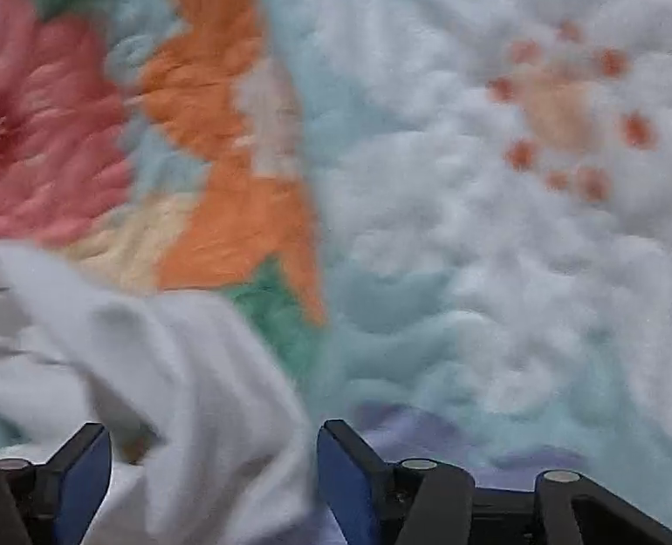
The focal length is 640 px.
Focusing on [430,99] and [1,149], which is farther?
[1,149]

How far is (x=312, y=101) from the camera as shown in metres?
0.185

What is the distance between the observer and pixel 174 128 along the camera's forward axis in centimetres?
30.7

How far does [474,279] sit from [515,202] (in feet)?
0.087

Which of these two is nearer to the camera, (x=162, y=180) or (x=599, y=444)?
(x=599, y=444)

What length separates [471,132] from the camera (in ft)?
0.627

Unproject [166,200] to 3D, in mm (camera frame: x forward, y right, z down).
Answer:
(310, -82, -35)

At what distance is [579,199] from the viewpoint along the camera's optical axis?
17.5cm

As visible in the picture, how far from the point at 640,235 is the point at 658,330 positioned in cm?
2.5

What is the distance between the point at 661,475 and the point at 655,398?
20mm

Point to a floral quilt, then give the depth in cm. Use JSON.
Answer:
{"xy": [570, 79], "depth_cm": 16.9}

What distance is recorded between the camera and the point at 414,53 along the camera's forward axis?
0.630 ft

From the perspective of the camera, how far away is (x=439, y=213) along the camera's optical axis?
0.194 metres

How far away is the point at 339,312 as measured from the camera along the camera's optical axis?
7.79 inches

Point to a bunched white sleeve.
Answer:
(186, 411)

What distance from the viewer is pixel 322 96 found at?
18.5 cm

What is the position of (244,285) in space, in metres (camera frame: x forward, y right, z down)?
(0.261, -0.037, 0.005)

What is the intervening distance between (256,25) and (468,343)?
0.160m

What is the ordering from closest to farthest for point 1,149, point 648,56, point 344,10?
point 648,56 < point 344,10 < point 1,149
